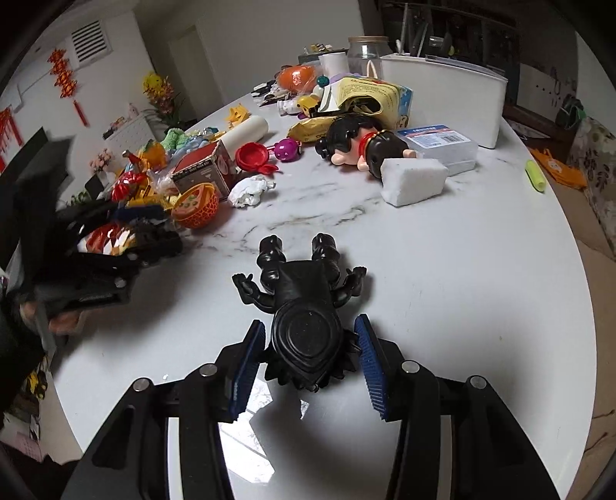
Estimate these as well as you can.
Between point x=278, y=392 and point x=428, y=185, the one that comes first in depth is point x=278, y=392.
Point x=325, y=415 lies at roughly 10.1 cm from the camera.
Given point x=241, y=196 and point x=364, y=218, the farther one from the lens is point x=241, y=196.
The depth of point x=252, y=180 is 21.1 cm.
The camera sees point x=174, y=116 at a depth of 196.3 cm.
Point x=174, y=116 and point x=325, y=415 are 301.9 cm apart.
